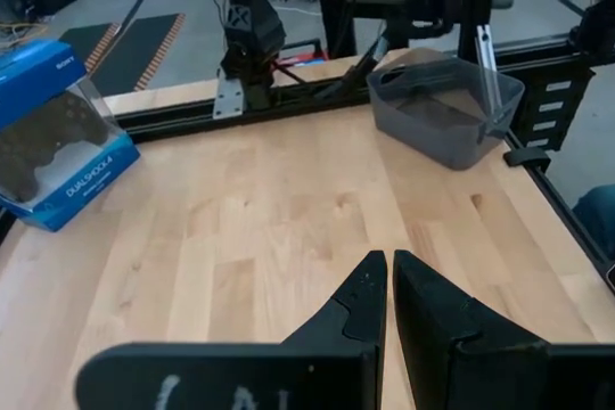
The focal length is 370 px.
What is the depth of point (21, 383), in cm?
36.5
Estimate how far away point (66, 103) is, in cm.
48.3
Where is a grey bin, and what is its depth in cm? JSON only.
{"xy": [431, 106], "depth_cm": 61.5}
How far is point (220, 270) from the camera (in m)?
0.436
